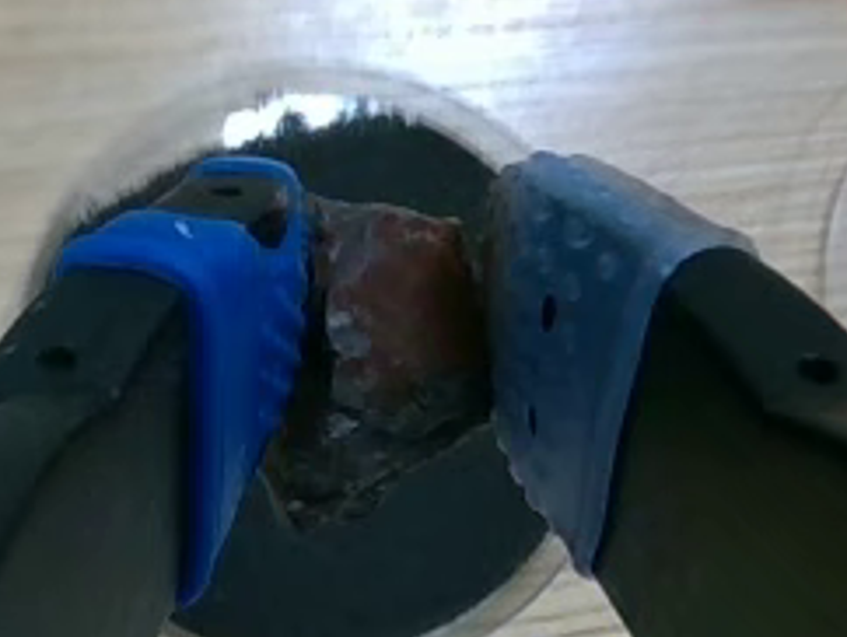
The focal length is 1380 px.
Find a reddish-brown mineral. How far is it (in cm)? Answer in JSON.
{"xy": [393, 362], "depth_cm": 14.6}
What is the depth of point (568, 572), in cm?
21.4
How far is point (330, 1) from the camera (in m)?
0.230
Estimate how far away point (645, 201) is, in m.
0.129
